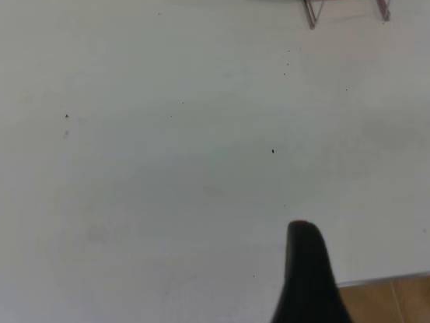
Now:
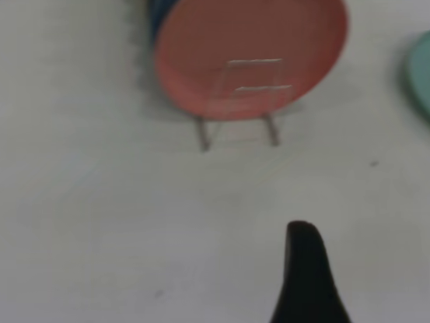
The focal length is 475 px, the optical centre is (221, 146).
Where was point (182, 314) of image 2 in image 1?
[294, 168]
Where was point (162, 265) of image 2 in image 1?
[275, 128]
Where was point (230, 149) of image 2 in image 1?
[337, 27]
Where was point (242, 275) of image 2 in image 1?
[351, 136]
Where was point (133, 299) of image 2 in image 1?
[249, 155]
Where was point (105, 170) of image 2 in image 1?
[219, 51]
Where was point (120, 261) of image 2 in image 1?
[237, 124]
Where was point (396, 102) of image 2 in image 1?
out of view
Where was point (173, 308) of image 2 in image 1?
[286, 163]
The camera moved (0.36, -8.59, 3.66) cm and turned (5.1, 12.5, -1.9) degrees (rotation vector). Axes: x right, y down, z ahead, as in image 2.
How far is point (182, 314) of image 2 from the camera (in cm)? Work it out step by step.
Match in image 1: (294, 168)
Lens distortion: small
Corrected for the turn = (294, 168) rotated by (-5.1, -12.5, 1.9) degrees = (188, 211)
Shift in y = 211 − 314 = -103 px
Pixels from centre = 211 − 146 = 65 px
Depth = (focal length × move down − pixels from centre × move ahead) ÷ shift = (475 × (-8.59) − 65 × 3.66) ÷ (-103) = (-4080.25 − 237.9) ÷ (-103) = -4318.15 ÷ (-103) = 41.9 cm
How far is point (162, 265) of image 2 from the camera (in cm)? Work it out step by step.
Match in image 1: (275, 128)
Lens distortion: small
Corrected for the turn = (275, 128) rotated by (-5.1, -12.5, 1.9) degrees = (171, 171)
Shift in y = 171 − 265 = -94 px
Pixels from centre = 171 − 146 = 25 px
Depth = (focal length × move down − pixels from centre × move ahead) ÷ shift = (475 × (-8.59) − 25 × 3.66) ÷ (-94) = (-4080.25 − 91.5) ÷ (-94) = -4171.75 ÷ (-94) = 44.4 cm
